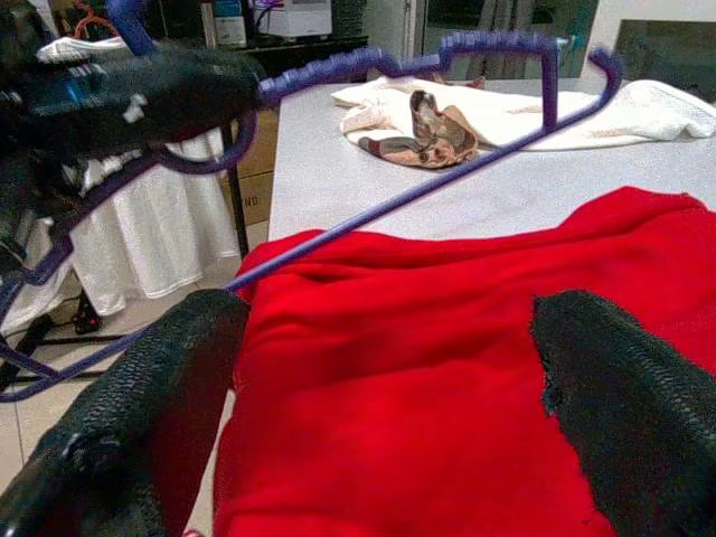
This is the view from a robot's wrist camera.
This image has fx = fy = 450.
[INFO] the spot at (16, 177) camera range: 0.139 m
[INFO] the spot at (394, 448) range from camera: 0.175 m
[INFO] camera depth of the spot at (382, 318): 0.242 m
